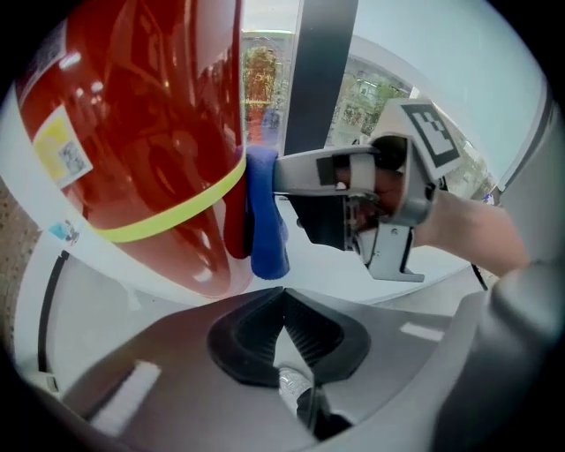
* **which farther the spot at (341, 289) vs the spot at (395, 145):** spot at (341, 289)
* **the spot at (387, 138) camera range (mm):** 80
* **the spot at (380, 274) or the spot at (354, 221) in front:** spot at (380, 274)
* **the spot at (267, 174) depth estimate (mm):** 108
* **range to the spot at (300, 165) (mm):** 108
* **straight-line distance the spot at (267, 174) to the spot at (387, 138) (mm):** 106
